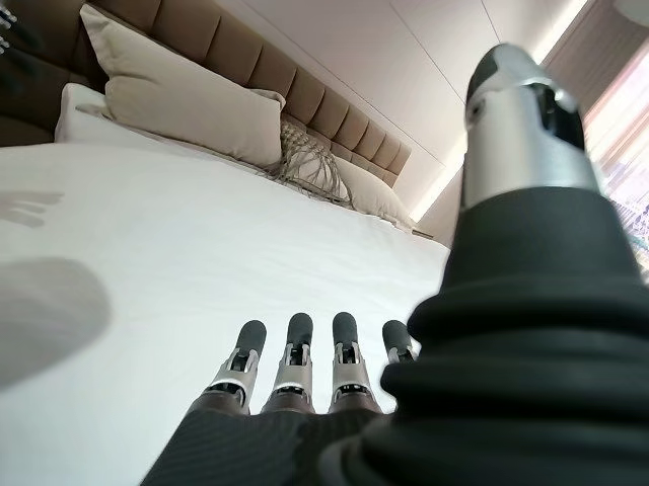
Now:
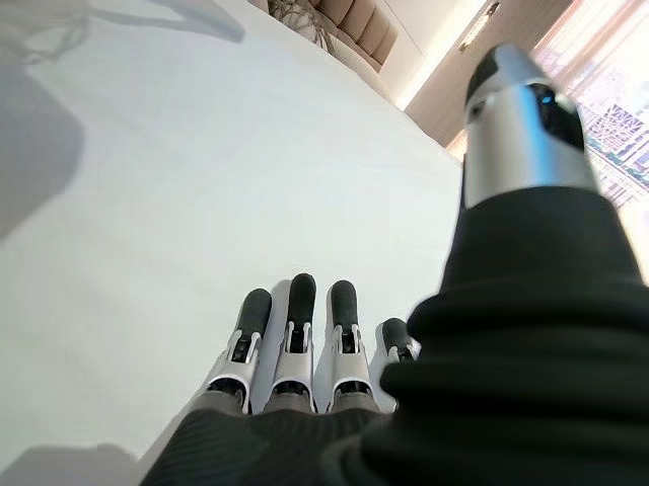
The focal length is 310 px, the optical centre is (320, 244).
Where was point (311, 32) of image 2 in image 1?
[316, 165]
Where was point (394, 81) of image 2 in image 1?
[417, 185]
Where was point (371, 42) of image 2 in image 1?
[385, 159]
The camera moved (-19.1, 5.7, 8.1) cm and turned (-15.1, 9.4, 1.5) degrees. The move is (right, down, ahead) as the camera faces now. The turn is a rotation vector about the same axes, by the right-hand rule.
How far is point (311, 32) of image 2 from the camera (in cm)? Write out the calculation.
Match in image 1: (316, 165)
Lens distortion: small
Without the rotation = (316, 165) rotated by (15.1, -9.4, -1.5) degrees = (257, 68)
Disparity in x = 257 - 311 = -54 px
Pixels from centre = 257 - 320 = -63 px
Depth = (focal length × move right - pixels from centre × move ahead) / disparity = (310 × (-19.1) - (-63) × 8.1) / (-54) = (-5921 - (-510.3)) / (-54) = -5410.7 / (-54) = 100.2 cm
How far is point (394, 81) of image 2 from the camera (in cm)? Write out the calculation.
Match in image 1: (417, 185)
Lens distortion: small
Without the rotation = (417, 185) rotated by (15.1, -9.4, -1.5) degrees = (367, 96)
Disparity in x = 367 - 394 = -27 px
Pixels from centre = 367 - 320 = 47 px
Depth = (focal length × move right - pixels from centre × move ahead) / disparity = (310 × (-19.1) - 47 × 8.1) / (-27) = (-5921 - 380.7) / (-27) = -6301.7 / (-27) = 233.4 cm
